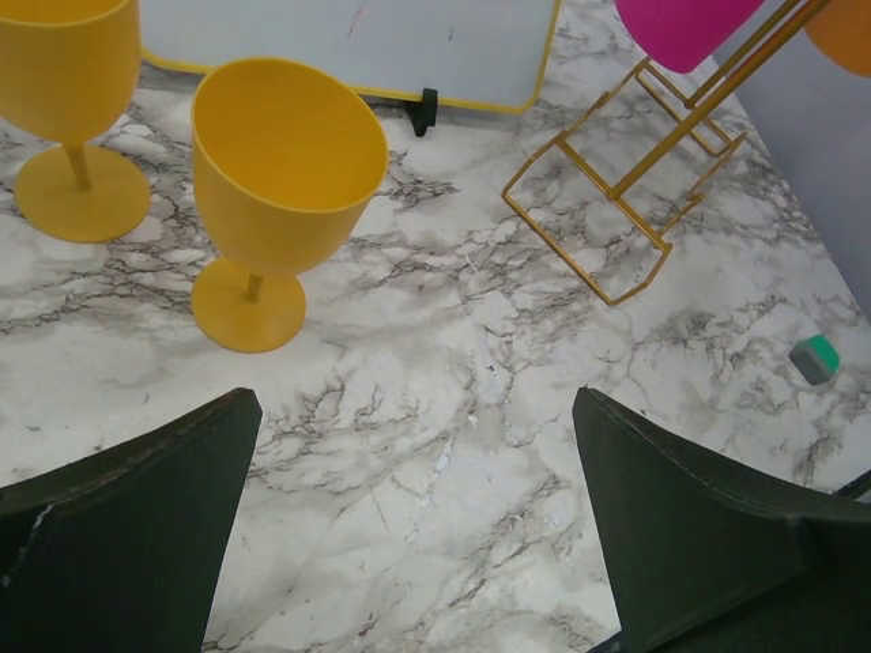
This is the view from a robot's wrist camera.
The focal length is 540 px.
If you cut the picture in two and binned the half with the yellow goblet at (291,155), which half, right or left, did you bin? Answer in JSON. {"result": "left"}
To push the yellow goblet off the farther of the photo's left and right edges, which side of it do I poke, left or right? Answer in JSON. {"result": "left"}
